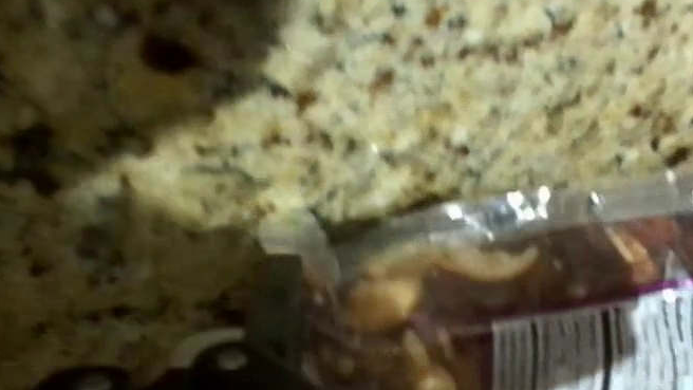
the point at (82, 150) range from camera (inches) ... 5.8
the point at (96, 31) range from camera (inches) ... 5.1
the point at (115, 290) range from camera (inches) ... 7.1
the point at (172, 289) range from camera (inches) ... 7.4
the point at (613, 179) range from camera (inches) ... 8.8
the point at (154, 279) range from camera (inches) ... 7.2
